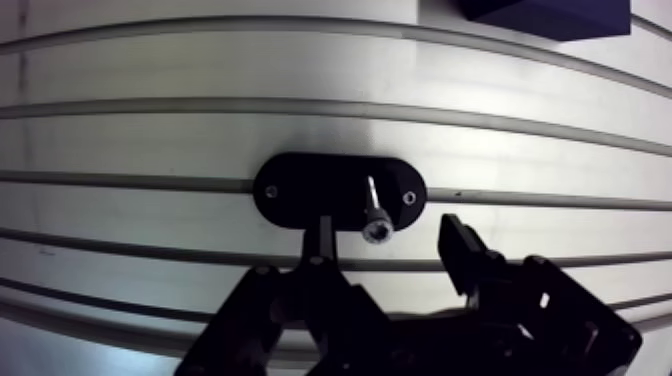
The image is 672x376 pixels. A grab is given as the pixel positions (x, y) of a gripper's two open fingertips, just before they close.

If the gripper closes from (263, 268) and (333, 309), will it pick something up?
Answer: No

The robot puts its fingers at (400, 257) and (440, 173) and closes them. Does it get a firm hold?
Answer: No

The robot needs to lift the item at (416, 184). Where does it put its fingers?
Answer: [[337, 249], [377, 152]]

